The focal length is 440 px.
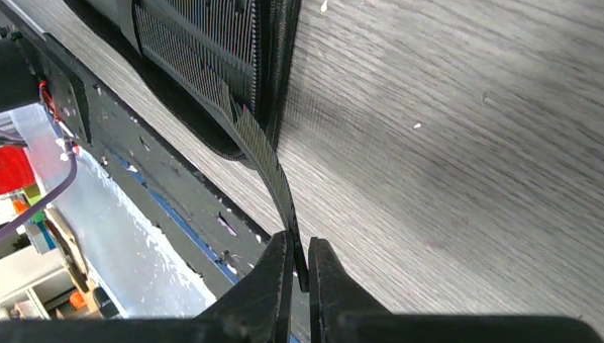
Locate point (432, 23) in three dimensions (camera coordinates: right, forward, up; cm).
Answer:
(3.5, 11.9, 4.0)

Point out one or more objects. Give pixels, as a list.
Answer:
- thin black strap (273,168)

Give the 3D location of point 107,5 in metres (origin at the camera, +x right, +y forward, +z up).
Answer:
(-0.113, 0.262, 0.096)

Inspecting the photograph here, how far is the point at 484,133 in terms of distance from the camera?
0.120 m

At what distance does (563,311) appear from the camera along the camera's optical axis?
0.122 m

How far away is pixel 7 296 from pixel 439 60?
4285 mm

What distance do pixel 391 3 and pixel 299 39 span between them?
43 millimetres

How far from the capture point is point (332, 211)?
0.186 m

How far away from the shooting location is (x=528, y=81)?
106 mm

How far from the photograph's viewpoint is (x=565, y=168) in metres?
0.107

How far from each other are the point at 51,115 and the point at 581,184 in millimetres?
538

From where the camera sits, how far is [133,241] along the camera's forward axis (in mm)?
457

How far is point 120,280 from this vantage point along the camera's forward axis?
0.608 metres

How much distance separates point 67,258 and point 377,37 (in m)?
0.810

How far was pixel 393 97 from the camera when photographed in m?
0.139

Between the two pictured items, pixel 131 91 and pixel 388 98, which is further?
pixel 131 91

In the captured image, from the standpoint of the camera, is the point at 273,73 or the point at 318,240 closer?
the point at 318,240
